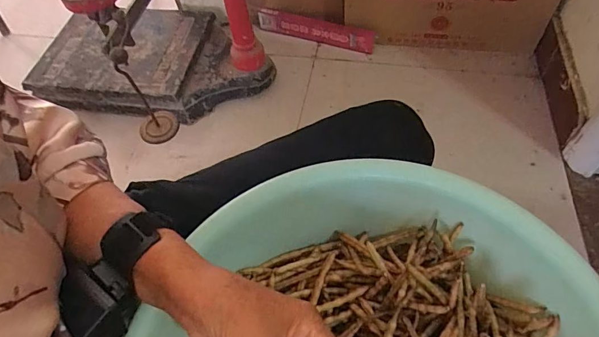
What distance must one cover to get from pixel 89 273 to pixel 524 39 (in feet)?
3.35

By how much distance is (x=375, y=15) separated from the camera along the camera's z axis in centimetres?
96.3

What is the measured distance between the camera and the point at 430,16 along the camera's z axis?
0.93m

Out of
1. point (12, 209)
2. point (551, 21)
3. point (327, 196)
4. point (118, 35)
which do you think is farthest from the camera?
point (551, 21)

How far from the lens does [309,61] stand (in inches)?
39.98

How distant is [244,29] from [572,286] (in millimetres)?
751

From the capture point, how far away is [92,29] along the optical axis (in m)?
1.01

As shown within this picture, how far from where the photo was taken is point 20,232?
0.857 ft

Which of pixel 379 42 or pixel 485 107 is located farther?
pixel 379 42

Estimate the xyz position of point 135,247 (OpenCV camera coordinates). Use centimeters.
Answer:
(-12.0, 5.7, 29.9)

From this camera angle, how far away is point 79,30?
1020mm

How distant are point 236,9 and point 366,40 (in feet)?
1.15

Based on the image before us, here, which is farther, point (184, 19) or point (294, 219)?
point (184, 19)

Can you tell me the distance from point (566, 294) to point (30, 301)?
0.35m

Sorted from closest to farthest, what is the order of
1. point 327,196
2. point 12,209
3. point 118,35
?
1. point 12,209
2. point 327,196
3. point 118,35

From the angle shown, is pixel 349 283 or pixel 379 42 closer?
pixel 349 283

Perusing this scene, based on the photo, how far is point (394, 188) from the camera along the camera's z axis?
347mm

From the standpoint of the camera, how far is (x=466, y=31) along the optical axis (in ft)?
3.12

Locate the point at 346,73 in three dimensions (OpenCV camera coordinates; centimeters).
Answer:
(12.0, -24.3, 100.2)

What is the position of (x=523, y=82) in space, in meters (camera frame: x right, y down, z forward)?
(0.539, -0.208, 0.942)

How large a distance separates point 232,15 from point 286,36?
26.6 cm

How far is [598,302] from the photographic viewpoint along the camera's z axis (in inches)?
10.63

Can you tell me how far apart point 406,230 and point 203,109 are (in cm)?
70.5
